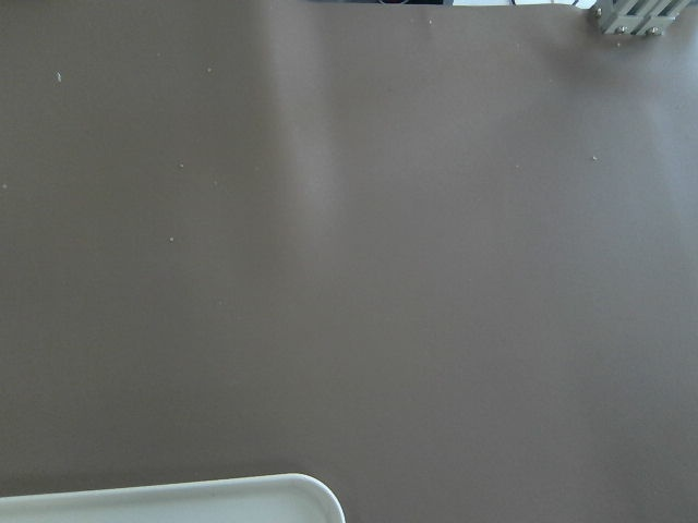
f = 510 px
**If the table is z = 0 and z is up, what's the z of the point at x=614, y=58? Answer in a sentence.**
Relative to the table, the height of the point at x=614, y=58 is 0.000 m.

